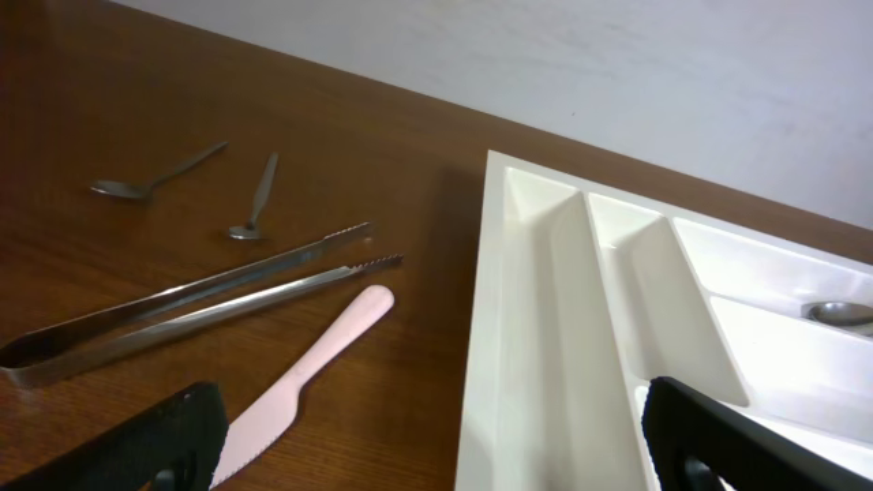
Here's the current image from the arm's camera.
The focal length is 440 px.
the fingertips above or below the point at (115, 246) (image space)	Below.
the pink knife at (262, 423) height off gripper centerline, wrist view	Down by 10.7 centimeters.
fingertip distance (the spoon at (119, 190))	33.3 centimeters.
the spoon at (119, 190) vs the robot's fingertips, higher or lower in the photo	Higher.
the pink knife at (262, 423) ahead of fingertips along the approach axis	9.0 centimeters.
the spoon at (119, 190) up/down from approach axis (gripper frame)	Down by 3.2 centimeters.
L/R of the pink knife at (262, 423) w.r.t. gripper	Left.
